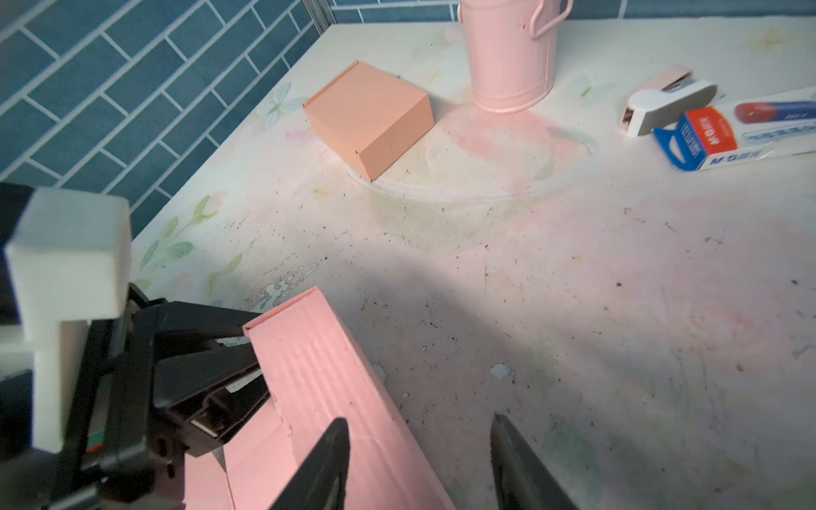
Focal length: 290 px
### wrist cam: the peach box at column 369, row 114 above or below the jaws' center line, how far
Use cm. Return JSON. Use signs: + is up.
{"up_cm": 8.5}

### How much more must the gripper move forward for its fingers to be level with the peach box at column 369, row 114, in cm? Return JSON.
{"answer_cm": 31.4}

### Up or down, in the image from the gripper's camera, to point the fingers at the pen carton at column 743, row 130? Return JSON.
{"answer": "up"}

